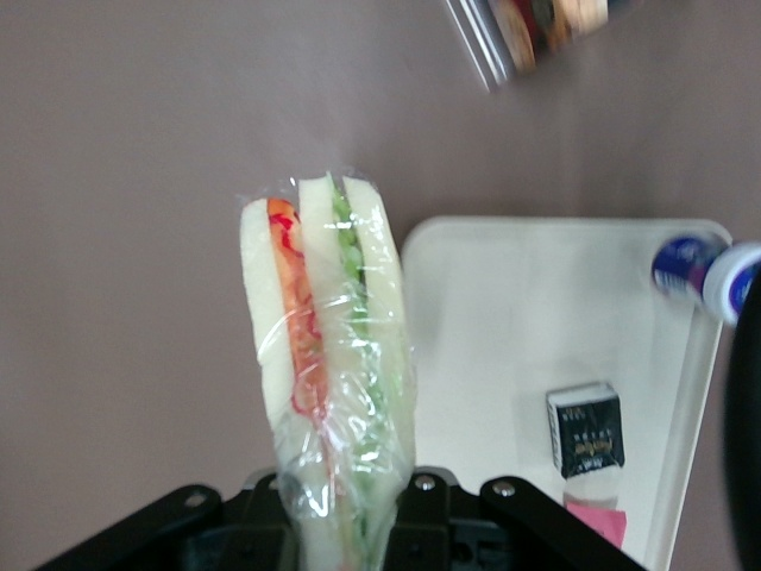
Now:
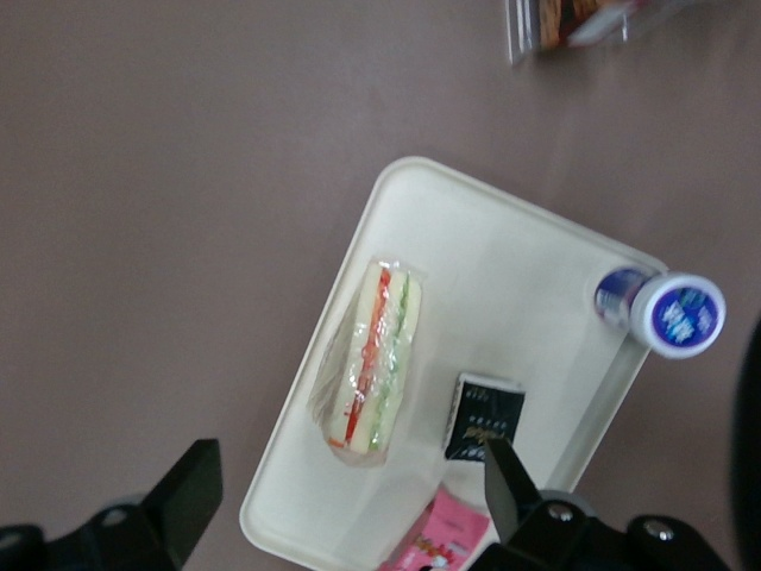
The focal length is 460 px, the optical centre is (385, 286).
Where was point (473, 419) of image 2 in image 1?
[578, 437]
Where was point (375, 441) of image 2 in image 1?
hidden
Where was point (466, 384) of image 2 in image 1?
[559, 409]
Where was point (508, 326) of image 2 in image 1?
[577, 336]
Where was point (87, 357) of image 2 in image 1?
hidden
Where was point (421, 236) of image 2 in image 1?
[462, 287]
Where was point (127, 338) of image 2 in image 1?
[232, 477]
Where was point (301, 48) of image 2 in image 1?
[276, 160]
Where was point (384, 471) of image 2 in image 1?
hidden
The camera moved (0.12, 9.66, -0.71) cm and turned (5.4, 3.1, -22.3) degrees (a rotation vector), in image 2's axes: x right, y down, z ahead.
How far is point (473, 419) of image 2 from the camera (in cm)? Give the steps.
In image 1: (578, 437)
Lens distortion: small
Corrected for the turn = (578, 437) rotated by (-5.4, -3.1, 22.3) degrees = (476, 542)
Parallax in y = 542 - 419 = 123 px
Pixels from centre = 542 - 286 = 256 px
Depth = (focal length * move down - pixels from centre * move ahead) / parallax = (460 * 9.66 - 256 * (-0.71)) / 123 = (4443.6 - (-181.76)) / 123 = 4625.36 / 123 = 37.6 cm
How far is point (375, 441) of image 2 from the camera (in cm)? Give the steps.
In image 1: hidden, so can't triangulate
Depth by eye: about 30.2 cm
